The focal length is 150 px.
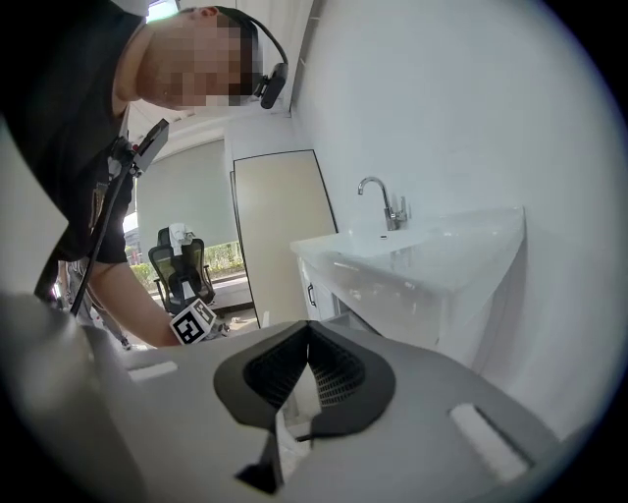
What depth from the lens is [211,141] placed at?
1793mm

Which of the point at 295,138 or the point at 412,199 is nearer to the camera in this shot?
the point at 412,199

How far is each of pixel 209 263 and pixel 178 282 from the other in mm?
941

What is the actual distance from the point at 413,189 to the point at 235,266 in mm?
2284

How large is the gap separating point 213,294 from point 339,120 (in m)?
2.008

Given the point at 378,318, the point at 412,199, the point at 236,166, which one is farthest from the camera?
the point at 236,166

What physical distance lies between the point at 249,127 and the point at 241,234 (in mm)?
1718

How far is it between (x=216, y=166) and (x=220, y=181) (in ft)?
0.865

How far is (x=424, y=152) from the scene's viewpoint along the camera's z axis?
43.0cm

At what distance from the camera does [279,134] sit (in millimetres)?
1804

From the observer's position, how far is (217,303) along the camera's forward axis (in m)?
1.830

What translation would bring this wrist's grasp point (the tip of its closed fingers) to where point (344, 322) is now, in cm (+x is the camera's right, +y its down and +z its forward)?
(10.8, 16.6, 29.4)

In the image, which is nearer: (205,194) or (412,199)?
(412,199)

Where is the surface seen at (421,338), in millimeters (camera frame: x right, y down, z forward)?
(131, 106, 134)

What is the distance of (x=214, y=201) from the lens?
6.164 feet

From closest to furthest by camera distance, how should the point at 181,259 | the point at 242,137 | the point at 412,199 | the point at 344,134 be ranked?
1. the point at 412,199
2. the point at 344,134
3. the point at 181,259
4. the point at 242,137

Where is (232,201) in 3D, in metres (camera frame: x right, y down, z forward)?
(-1.122, -0.662, 1.930)

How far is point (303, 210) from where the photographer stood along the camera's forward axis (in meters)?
1.423

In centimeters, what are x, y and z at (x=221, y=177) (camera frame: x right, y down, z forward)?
(-131.5, -104.5, 187.3)

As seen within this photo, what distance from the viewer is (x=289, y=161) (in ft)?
4.858

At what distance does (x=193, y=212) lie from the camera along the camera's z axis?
5.979 ft

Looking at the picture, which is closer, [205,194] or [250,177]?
[250,177]

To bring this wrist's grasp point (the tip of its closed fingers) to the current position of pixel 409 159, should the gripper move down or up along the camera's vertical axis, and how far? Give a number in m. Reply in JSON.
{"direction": "up", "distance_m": 0.432}

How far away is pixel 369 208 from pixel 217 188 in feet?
6.862

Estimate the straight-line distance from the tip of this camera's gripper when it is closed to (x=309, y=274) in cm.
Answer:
64.8

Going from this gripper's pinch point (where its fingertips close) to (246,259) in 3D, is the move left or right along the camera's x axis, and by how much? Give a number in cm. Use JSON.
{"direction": "left", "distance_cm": 57.4}

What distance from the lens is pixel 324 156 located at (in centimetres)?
132.4
